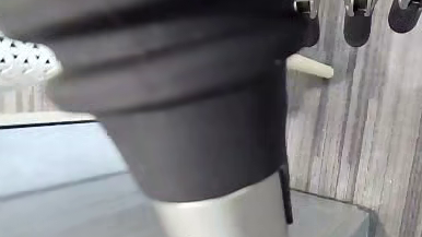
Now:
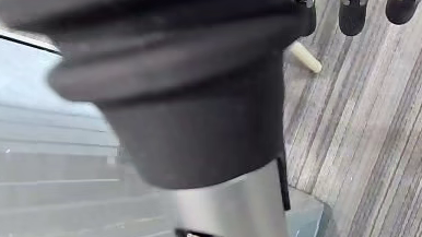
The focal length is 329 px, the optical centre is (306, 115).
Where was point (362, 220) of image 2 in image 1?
[411, 220]
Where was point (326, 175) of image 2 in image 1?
[363, 181]
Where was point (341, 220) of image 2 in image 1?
[389, 223]
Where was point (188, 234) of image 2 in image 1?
on the gripper
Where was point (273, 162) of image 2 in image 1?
on the gripper
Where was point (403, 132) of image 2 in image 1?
out of view
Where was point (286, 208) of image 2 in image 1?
on the gripper
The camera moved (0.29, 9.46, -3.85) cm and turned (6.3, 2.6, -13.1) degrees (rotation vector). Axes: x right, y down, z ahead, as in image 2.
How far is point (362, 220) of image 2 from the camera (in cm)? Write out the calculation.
Match in image 1: (411, 220)
Lens distortion: small
Without the rotation = (411, 220) rotated by (-6.3, -2.6, 13.1) degrees = (368, 280)
Disparity in y = 280 - 220 = 60 px
Pixels from centre = 280 - 115 = 165 px
Depth = (focal length · move down - pixels from centre · move ahead) / disparity = (329 · 9.46 - 165 · (-3.85)) / 60 = (3112.34 - (-635.25)) / 60 = 3747.59 / 60 = 62.5 cm
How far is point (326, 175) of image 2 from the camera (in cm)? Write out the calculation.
Match in image 1: (363, 181)
Lens distortion: small
Without the rotation = (363, 181) rotated by (-6.3, -2.6, 13.1) degrees = (328, 229)
Disparity in y = 229 - 175 = 54 px
Pixels from centre = 229 - 115 = 114 px
Depth = (focal length · move down - pixels from centre · move ahead) / disparity = (329 · 9.46 - 114 · (-3.85)) / 54 = (3112.34 - (-438.9)) / 54 = 3551.24 / 54 = 65.8 cm
